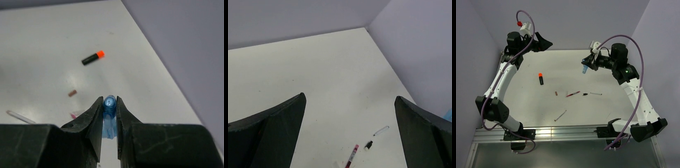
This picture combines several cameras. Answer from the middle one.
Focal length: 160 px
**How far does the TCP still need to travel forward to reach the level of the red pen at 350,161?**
0.040 meters.

